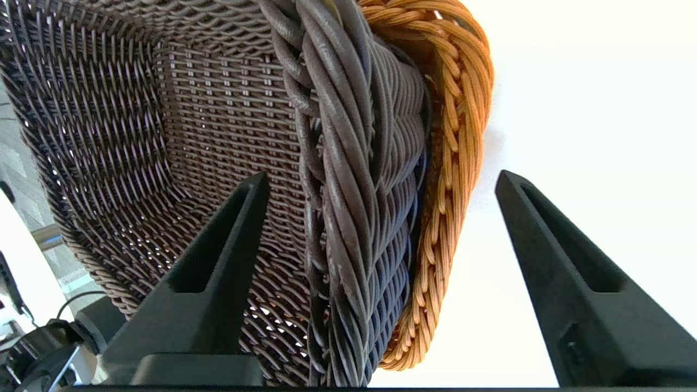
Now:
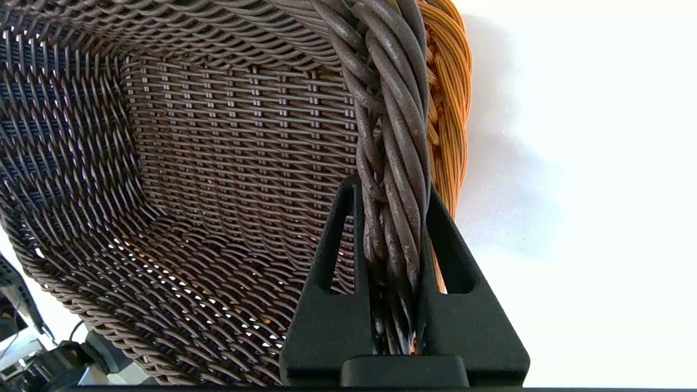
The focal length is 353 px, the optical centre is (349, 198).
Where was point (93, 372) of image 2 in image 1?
[83, 351]
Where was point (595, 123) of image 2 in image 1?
[626, 114]
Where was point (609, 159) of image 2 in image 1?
[636, 150]
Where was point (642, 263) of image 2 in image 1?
[659, 253]
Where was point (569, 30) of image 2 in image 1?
[609, 19]
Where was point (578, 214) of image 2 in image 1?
[599, 203]
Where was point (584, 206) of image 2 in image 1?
[606, 195]
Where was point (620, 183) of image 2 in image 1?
[645, 174]
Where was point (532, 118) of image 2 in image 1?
[563, 107]
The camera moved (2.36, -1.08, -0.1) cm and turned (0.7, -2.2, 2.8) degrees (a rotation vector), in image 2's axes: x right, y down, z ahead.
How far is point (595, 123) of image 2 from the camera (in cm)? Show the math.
Same point in image 1: (626, 114)
Lens distortion: small
With the camera's turn undone = (626, 114) rotated by (-0.7, 2.2, -2.8) degrees = (643, 102)
Parallax in x = 643 − 595 = 48 px
Pixels from centre = 643 − 349 = 294 px
Depth = (focal length × move right − pixels from centre × move ahead) / parallax = (353 × 2.36 − 294 × (-0.1)) / 48 = (833.08 − (-29.4)) / 48 = 862.48 / 48 = 18.0 cm
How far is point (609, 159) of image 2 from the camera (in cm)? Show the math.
Same point in image 1: (636, 150)
Lens distortion: small
With the camera's turn undone = (636, 150) rotated by (-0.7, 2.2, -2.8) degrees = (656, 138)
Parallax in x = 656 − 609 = 47 px
Pixels from centre = 656 − 349 = 307 px
Depth = (focal length × move right − pixels from centre × move ahead) / parallax = (353 × 2.36 − 307 × (-0.1)) / 47 = (833.08 − (-30.7)) / 47 = 863.78 / 47 = 18.4 cm
